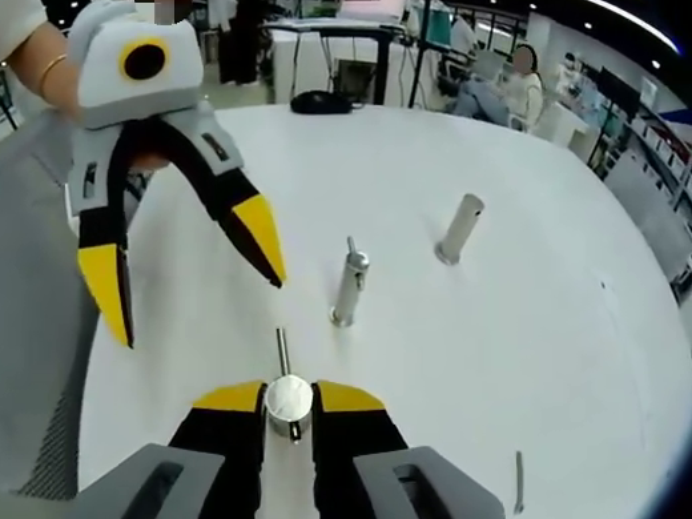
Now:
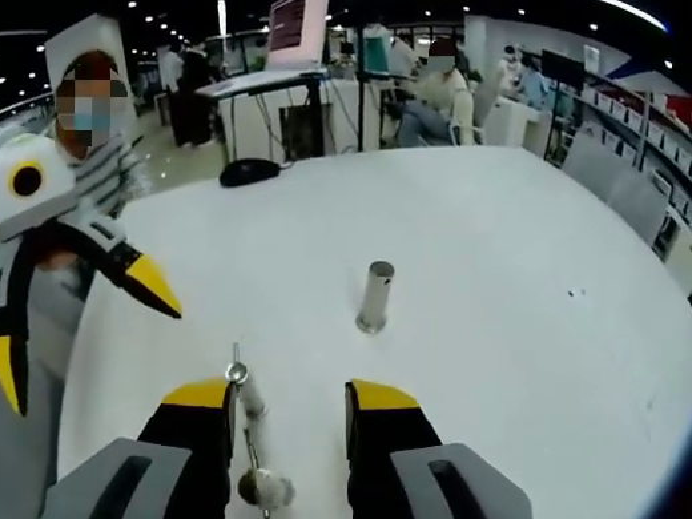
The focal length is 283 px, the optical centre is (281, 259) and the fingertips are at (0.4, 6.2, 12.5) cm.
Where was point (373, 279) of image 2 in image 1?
[465, 208]
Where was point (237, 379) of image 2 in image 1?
[361, 267]
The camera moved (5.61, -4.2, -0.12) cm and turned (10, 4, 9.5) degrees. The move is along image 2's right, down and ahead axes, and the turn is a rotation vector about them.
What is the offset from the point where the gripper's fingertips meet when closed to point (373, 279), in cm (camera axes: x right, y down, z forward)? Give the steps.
In image 1: (465, 208)
Lens distortion: too large to triangulate
Depth ~ 20.0 cm
Right of the camera ~ 6.8 cm
Down from the camera ~ 1.5 cm
From the fingertips = (right, down, depth) - fingertips = (6.8, 1.5, 20.0) - (0.4, 6.2, 12.5) = (6.4, -4.7, 7.5) cm
Between the fingers? no
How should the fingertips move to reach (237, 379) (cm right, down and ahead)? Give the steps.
In image 1: (361, 267)
Lens distortion: small
With the camera's turn undone = (361, 267) rotated by (-10, -4, -9.5) degrees = (346, 305)
Disparity in x = 346 - 237 = 109 px
Pixels from centre = 346 - 281 = 65 px
Depth = (focal length * move right - pixels from centre * move ahead) / disparity = (283 * 5.61 - 65 * (-0.12)) / 109 = (1587.63 - (-7.8)) / 109 = 1595.43 / 109 = 14.6 cm
Right of the camera ~ -2.5 cm
Down from the camera ~ 6.8 cm
From the fingertips = (right, down, depth) - fingertips = (-2.5, 6.8, 14.6) - (0.4, 6.2, 12.5) = (-2.9, 0.6, 2.1) cm
Between the fingers? no
